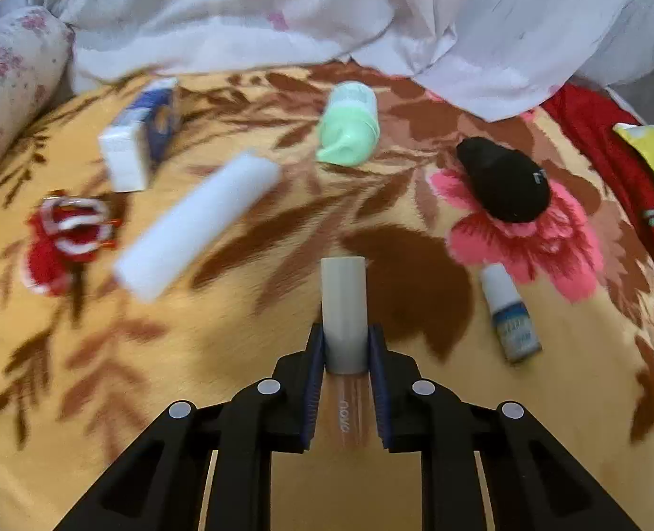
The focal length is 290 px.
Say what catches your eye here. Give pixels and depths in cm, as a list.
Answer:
- yellow floral blanket (251,368): 13.6 cm
- white cylinder (195,225): 14.7 cm
- blue-and-white box (137,146): 15.7 cm
- small green bottle (347,124): 19.5 cm
- slim tube (343,297): 10.4 cm
- little blue dropper bottle (508,314): 14.6 cm

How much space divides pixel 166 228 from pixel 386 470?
0.163 m

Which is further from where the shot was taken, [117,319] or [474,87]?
[474,87]

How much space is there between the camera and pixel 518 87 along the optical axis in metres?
0.265

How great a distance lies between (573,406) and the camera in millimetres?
116

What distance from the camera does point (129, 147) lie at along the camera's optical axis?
154mm

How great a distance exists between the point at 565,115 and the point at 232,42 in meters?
0.525

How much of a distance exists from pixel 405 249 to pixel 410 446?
134mm

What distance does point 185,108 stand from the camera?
0.845 ft

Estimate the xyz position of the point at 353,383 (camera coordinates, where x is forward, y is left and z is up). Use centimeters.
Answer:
(11.2, -1.0, -4.8)

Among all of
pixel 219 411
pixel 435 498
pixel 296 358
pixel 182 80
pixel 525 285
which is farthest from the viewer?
pixel 182 80

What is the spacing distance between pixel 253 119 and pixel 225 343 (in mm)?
214

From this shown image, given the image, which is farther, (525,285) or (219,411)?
(525,285)

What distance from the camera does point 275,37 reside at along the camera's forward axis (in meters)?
0.302

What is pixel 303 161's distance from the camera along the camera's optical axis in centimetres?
21.5

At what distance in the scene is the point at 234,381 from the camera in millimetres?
132

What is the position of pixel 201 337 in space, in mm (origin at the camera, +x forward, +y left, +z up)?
(142, 67, -38)

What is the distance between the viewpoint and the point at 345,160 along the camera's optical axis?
0.666 ft
